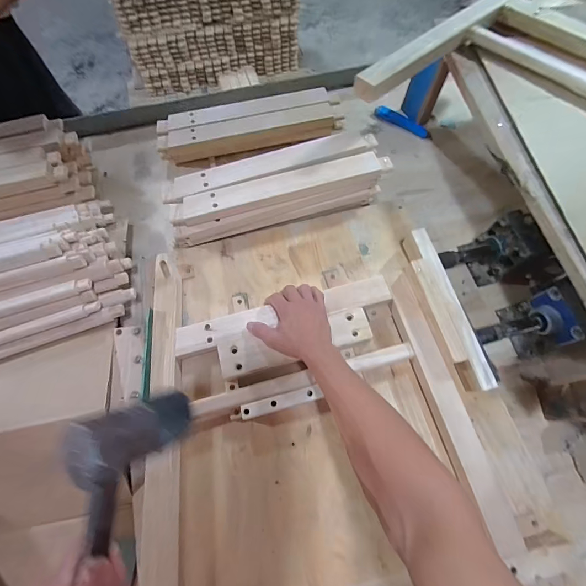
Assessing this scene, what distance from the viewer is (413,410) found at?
52.7 cm

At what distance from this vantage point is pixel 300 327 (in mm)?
481

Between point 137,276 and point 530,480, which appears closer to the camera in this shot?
point 530,480

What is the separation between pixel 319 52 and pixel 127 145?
5.925ft

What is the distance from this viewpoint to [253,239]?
65.4 centimetres

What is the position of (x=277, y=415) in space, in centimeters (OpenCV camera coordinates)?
(-2.5, 20.0, 52.3)

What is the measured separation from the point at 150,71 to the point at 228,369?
1.899 m

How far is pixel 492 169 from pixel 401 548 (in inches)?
30.08

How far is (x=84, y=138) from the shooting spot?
0.770 m

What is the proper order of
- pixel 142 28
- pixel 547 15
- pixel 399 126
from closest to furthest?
1. pixel 547 15
2. pixel 399 126
3. pixel 142 28

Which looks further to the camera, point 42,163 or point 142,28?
point 142,28

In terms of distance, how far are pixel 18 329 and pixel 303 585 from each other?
57.3 centimetres

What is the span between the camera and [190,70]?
1757mm

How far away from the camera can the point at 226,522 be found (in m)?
0.473

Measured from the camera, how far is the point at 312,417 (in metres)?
0.525

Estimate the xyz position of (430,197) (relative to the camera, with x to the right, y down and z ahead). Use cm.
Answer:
(31.0, -21.6, 72.2)

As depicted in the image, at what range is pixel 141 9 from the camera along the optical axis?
1502mm

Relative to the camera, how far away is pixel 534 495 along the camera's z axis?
481 millimetres

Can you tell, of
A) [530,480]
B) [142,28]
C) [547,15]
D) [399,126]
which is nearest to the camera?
[530,480]

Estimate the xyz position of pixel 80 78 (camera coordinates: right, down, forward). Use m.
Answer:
(-1.333, -1.347, 2.013)

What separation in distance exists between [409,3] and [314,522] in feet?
9.213

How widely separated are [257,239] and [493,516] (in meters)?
0.582
